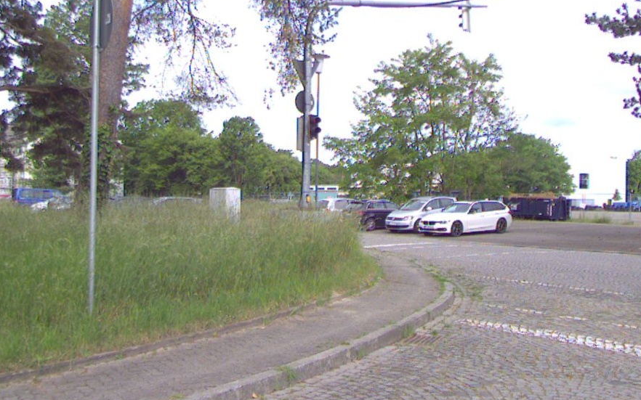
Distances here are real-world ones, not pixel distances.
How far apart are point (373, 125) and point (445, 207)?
10276 mm

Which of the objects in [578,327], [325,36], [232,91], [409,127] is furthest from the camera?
[409,127]

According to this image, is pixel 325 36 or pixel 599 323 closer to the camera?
pixel 599 323

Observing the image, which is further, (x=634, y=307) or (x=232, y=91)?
(x=232, y=91)

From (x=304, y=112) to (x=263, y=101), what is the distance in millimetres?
4029

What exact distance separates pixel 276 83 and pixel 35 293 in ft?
29.5

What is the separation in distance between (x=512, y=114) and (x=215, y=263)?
4030cm

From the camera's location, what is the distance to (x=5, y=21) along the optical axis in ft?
87.1

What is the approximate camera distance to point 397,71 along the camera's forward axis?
40679 millimetres

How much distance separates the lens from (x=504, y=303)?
35.3 ft

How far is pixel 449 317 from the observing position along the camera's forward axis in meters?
9.50

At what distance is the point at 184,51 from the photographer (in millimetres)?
15423

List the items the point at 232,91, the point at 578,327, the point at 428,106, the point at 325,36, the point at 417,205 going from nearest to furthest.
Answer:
the point at 578,327 → the point at 232,91 → the point at 325,36 → the point at 417,205 → the point at 428,106

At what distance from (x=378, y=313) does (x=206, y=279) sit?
85.1 inches

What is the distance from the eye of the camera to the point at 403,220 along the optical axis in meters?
32.6

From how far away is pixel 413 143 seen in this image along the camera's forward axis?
43.3 m

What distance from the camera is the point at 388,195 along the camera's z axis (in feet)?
133

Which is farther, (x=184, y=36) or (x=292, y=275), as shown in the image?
(x=184, y=36)

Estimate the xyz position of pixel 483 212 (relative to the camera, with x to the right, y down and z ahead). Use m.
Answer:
(6.99, 0.49, 31.74)

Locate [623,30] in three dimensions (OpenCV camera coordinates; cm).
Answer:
(958, -523, 2363)

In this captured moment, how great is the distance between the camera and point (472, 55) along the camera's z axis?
41.7 metres

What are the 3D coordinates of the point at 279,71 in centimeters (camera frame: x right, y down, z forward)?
(-78, -232, 1332)

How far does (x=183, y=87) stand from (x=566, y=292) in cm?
887
